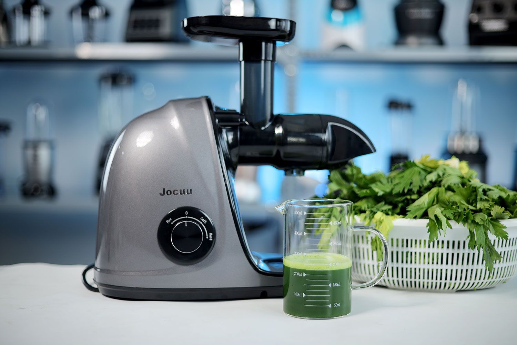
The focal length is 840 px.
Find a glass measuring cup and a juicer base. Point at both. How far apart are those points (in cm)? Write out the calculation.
Glass measuring cup: at (321, 258), depth ≈ 97.7 cm
Juicer base: at (190, 292), depth ≈ 105.2 cm
Difference across the image ≈ 16.6 cm
Depth difference = 105.2 − 97.7 = 7.5 cm
Straight-line distance = √(difference across the image² + depth difference²) = √(16.6² + 7.5²) = 18.2 cm
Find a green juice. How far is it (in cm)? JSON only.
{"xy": [317, 285], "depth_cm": 96.2}
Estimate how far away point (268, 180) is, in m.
2.537
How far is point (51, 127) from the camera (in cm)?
262.1
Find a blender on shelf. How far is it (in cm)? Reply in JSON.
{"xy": [112, 110], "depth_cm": 249.8}
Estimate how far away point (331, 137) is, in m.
1.127
